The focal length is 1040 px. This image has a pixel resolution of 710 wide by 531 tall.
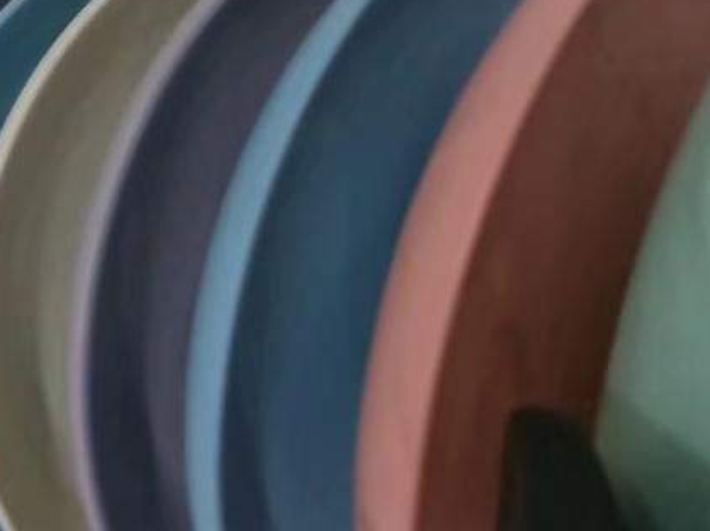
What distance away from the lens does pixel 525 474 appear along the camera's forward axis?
0.111 meters

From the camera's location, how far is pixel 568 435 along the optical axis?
11.8 cm

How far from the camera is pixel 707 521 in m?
0.095

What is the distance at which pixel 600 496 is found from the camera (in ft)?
0.352

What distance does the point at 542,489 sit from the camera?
10.7 centimetres

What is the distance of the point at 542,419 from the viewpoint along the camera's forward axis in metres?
0.123

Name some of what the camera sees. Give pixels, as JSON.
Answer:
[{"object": "pink plate", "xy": [486, 336]}]

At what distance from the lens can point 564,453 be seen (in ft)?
0.372
